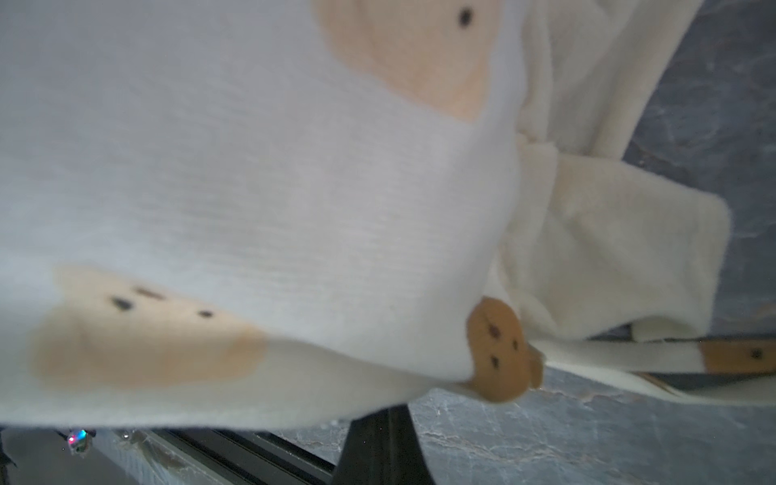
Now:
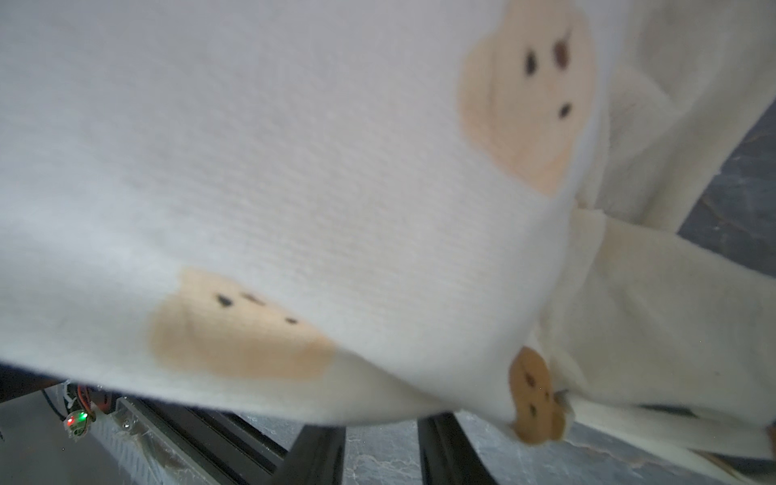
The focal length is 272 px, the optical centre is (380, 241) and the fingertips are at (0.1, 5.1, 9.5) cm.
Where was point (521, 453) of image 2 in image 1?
[485, 406]
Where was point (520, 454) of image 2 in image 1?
[484, 406]
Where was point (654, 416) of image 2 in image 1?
[596, 345]
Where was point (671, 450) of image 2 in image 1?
[613, 375]
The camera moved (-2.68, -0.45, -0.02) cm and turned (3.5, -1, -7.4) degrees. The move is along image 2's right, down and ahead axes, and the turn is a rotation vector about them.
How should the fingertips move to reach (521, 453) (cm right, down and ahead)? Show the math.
Match in image 1: (485, 406)
Lens distortion: small
With the camera's turn undone = (485, 406) rotated by (-3.5, 1, 7.4) degrees = (471, 444)
Shift in x = 471 - 521 = -50 px
Pixels from centre = 471 - 380 = 91 px
Depth = (focal length · move right - pixels from centre · move ahead) / shift = (272 · (-2.68) - 91 · (-0.02)) / (-50) = (-728.96 - (-1.82)) / (-50) = -727.14 / (-50) = 14.5 cm
Right of the camera ≈ 7.5 cm
Down from the camera ≈ 10.6 cm
From the fingertips = (right, down, depth) - fingertips = (7.5, 10.6, 14.5) - (0.1, 5.1, 9.5) = (7.4, 5.5, 5.0) cm
Between the fingers? no
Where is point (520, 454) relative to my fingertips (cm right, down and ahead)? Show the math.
Match in image 1: (484, 406)
Lens distortion: small
With the camera's turn undone = (484, 406) rotated by (-3.5, 1, 7.4) degrees = (470, 444)
Shift in x = 470 - 520 = -50 px
Pixels from centre = 470 - 380 = 90 px
Depth = (focal length · move right - pixels from centre · move ahead) / shift = (272 · (-2.68) - 90 · (-0.02)) / (-50) = (-728.96 - (-1.8)) / (-50) = -727.16 / (-50) = 14.5 cm
Right of the camera ≈ 7.5 cm
Down from the camera ≈ 10.6 cm
From the fingertips = (right, down, depth) - fingertips = (7.5, 10.6, 14.5) - (0.1, 5.1, 9.5) = (7.4, 5.5, 5.0) cm
Between the fingers? no
